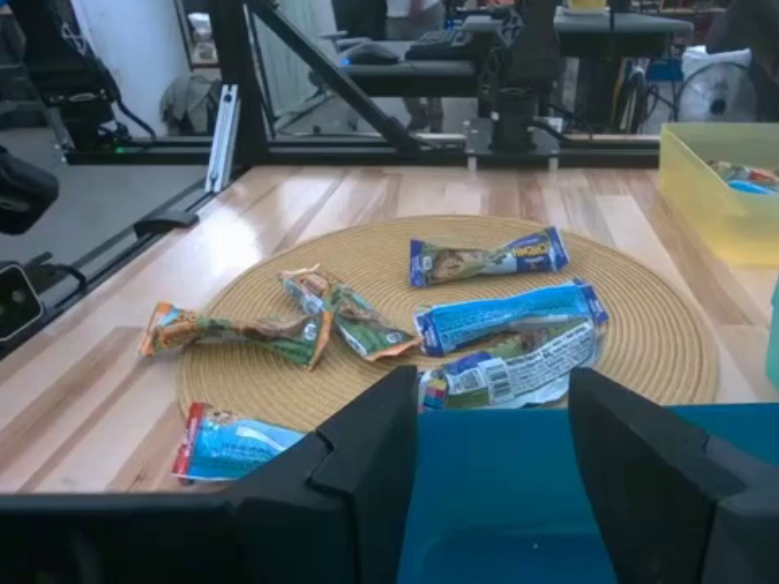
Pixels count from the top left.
Lateral offset direction of the yellow bin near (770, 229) relative to the TCP: left or right? Answer: right
Depth of the yellow bin from the viewer, in centimetres? Answer: 44.9
